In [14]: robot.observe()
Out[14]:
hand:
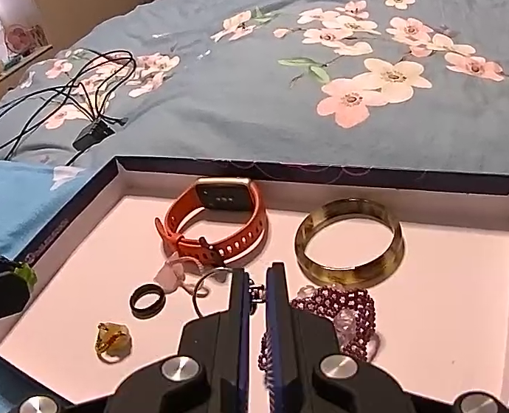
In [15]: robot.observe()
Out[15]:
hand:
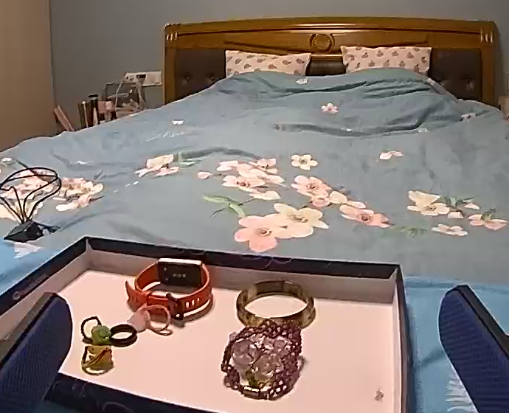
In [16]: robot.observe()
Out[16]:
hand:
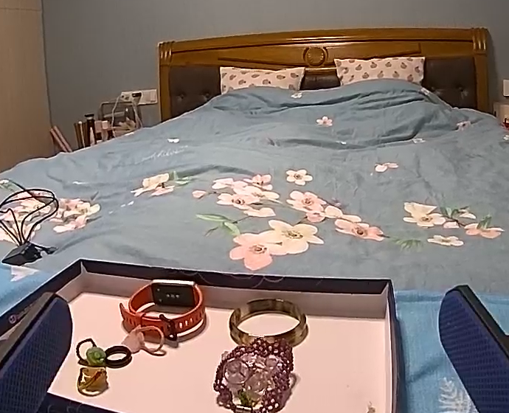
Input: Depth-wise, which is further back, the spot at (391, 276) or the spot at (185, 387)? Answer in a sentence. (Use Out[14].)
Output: Ranking the spot at (391, 276) and the spot at (185, 387) by depth, the farther comes out as the spot at (391, 276).
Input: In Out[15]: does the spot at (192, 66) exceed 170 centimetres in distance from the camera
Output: yes
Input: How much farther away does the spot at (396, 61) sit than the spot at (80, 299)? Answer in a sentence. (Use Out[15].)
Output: Seen from the camera, the spot at (396, 61) lies further off than the spot at (80, 299) by about 159.0 centimetres.
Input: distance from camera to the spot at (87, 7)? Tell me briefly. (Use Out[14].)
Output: The spot at (87, 7) sits 245.6 centimetres from the camera.
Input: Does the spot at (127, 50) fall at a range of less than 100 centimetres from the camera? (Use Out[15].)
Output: no
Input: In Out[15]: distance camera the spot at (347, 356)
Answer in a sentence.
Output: The distance between the camera and the spot at (347, 356) comes out to 30.2 centimetres.
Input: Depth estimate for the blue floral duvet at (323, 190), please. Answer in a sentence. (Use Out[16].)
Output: Relative to the camera, the blue floral duvet at (323, 190) sits at a depth of 97.5 centimetres.
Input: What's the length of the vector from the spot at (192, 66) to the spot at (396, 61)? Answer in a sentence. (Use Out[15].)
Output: The direct distance between the spot at (192, 66) and the spot at (396, 61) works out to 112.4 centimetres.
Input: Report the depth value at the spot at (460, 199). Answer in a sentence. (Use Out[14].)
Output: The spot at (460, 199) lies at roughly 24.3 centimetres from the camera.
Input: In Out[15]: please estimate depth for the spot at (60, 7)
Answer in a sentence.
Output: Relative to the camera, the spot at (60, 7) sits at a depth of 268.0 centimetres.
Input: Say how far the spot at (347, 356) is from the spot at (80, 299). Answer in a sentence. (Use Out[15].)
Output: A string stretched from the spot at (347, 356) to the spot at (80, 299) would measure 23.3 centimetres.
